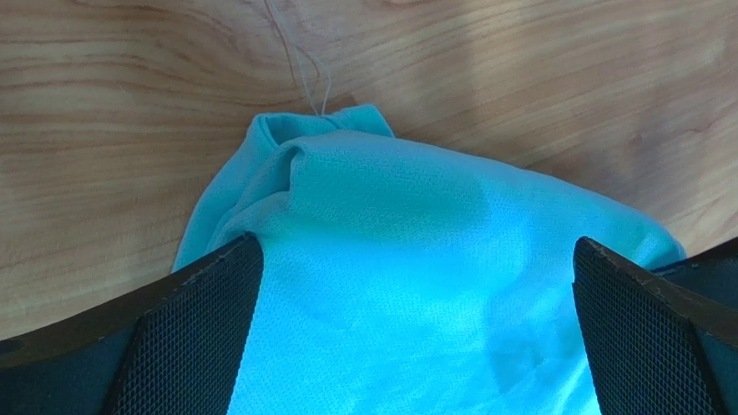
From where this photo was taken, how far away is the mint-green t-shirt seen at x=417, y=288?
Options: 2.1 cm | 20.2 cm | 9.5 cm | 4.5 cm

20.2 cm

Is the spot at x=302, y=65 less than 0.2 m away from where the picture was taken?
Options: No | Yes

Yes

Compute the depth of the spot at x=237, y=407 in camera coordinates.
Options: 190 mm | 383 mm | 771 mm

190 mm

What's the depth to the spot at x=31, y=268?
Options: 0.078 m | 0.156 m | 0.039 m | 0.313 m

0.156 m

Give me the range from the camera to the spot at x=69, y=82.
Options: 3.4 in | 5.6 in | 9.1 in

5.6 in

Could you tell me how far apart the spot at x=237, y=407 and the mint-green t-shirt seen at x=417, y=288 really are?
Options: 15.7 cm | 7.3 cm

7.3 cm

